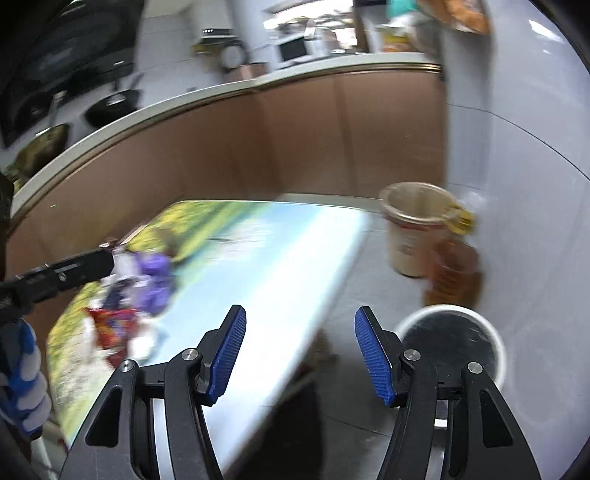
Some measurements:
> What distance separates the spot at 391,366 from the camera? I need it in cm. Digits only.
7.0
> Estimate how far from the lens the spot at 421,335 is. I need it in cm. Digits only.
40.8
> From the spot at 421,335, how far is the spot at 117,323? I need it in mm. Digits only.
539
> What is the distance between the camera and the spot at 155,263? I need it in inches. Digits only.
11.2
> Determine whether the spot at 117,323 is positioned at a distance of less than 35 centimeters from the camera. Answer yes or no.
yes
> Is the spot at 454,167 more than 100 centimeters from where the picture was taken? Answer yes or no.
no
